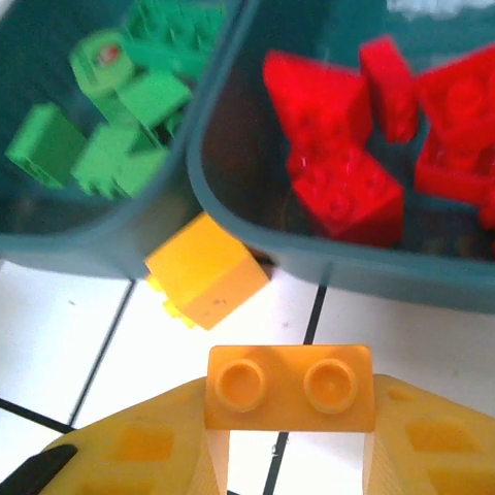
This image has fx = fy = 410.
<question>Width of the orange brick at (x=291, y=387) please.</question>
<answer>1.5 cm</answer>
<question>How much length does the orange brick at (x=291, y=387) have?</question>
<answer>3.1 cm</answer>
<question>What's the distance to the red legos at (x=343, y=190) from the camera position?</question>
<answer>15.8 cm</answer>
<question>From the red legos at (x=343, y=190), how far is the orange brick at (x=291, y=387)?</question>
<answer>9.8 cm</answer>
